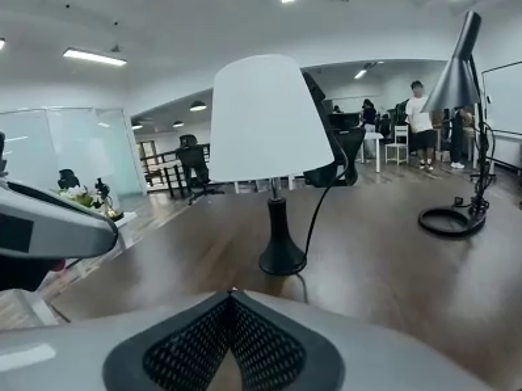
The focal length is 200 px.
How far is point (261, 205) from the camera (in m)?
0.714
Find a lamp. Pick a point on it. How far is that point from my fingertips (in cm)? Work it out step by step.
Where the fingertips would meet: pixel (224, 290), depth ≈ 10.7 cm
Lamp: pixel (268, 131), depth ≈ 24.7 cm
Ahead = object depth − fingertip depth = 24.7 − 10.7 = 14.0 cm
Right of the fingertips ≈ 4.7 cm
Down from the fingertips ≈ -13.8 cm
Straight-line distance = √(ahead² + right² + down²) = √(14.0² + 4.7² + (-13.8)²) = 20.2 cm
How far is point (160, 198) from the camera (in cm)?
413.0
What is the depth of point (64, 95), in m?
2.820
